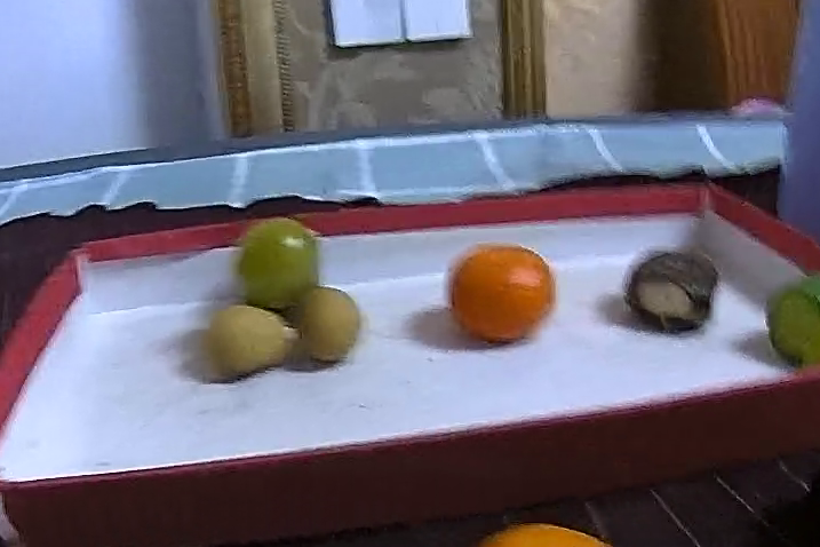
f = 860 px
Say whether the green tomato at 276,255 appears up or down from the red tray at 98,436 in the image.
up
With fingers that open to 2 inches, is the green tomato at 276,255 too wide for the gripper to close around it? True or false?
false
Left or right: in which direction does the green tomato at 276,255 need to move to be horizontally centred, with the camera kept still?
right
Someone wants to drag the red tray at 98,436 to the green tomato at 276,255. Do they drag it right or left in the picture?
right
